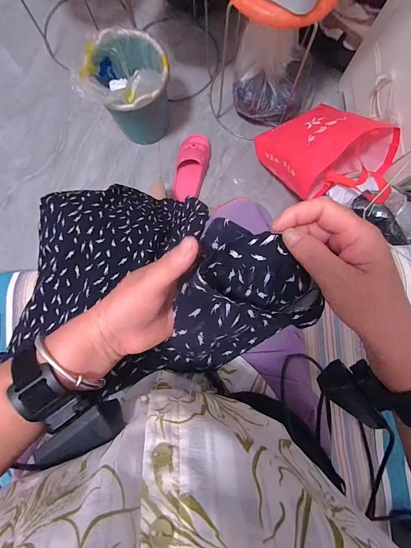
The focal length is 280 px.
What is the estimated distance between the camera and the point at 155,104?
0.949m

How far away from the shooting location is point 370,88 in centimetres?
90.1

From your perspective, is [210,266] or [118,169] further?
[118,169]

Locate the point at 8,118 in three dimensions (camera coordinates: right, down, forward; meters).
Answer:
(-0.789, -0.625, 1.109)

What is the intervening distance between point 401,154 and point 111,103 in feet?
2.754

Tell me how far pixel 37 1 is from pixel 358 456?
1.865 m

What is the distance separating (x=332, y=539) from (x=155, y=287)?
0.184m

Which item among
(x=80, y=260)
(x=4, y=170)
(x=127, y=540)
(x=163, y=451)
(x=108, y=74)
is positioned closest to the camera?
(x=127, y=540)

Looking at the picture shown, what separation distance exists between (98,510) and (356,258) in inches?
8.88

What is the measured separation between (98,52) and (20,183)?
53.8 centimetres

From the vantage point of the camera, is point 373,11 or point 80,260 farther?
point 373,11

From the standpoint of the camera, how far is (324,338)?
0.470 metres

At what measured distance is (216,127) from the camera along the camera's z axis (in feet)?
3.508

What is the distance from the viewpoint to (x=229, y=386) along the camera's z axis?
0.341 meters

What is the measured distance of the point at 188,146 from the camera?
0.984 m

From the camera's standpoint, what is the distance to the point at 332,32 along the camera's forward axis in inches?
39.48

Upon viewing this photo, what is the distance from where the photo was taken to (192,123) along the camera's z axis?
1088mm

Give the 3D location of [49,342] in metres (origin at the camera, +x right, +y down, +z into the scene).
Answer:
(-0.131, 0.057, 0.231)

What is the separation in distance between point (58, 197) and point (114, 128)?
79.5cm

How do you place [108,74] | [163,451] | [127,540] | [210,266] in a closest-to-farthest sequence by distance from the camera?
[127,540] → [163,451] → [210,266] → [108,74]

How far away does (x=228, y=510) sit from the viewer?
16.0 centimetres

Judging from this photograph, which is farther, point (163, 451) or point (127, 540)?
point (163, 451)

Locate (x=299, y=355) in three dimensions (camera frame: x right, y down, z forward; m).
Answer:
(0.135, 0.118, 0.397)
